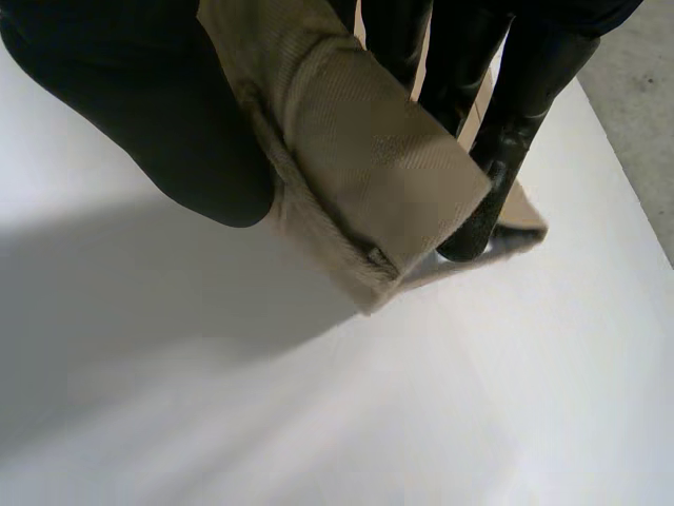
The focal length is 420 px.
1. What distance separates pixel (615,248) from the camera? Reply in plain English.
The image puts pixel (615,248) at a depth of 511 mm.
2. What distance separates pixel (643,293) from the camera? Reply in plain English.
The image puts pixel (643,293) at a depth of 516 mm.
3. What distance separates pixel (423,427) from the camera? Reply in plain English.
The image puts pixel (423,427) at a depth of 243 mm.
